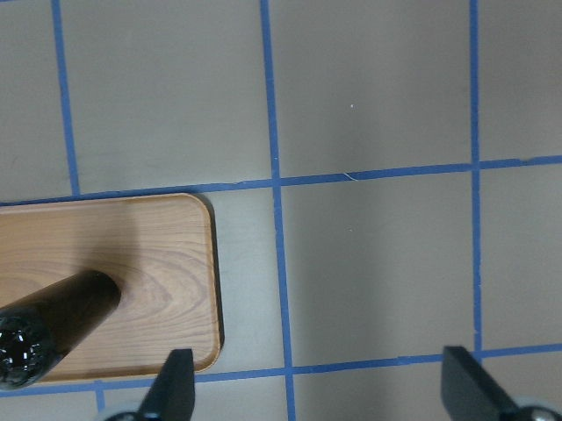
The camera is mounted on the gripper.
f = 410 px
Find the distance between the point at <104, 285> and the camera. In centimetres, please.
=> Approx. 48 centimetres
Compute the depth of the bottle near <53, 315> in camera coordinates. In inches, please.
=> Approx. 14 inches
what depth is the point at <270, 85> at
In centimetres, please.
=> Approx. 49 centimetres
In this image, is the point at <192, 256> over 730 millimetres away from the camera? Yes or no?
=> No
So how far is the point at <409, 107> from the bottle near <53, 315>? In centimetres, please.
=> Approx. 44 centimetres
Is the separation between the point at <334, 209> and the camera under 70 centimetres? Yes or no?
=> Yes
